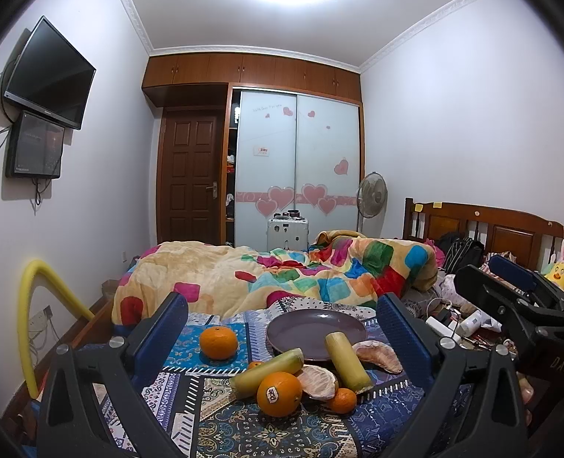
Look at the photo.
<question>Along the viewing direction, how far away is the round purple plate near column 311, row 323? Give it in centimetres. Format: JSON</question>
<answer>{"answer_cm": 45.6}</answer>
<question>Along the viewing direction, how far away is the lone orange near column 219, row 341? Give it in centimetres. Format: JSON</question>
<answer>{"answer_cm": 32.8}</answer>
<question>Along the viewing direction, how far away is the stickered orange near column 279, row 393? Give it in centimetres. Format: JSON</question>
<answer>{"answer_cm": 20.4}</answer>
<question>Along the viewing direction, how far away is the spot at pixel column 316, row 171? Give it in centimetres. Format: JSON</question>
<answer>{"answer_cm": 233.7}</answer>
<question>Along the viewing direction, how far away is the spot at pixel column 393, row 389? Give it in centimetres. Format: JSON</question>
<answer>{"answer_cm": 23.8}</answer>
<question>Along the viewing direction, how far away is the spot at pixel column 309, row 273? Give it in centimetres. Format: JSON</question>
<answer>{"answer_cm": 90.3}</answer>
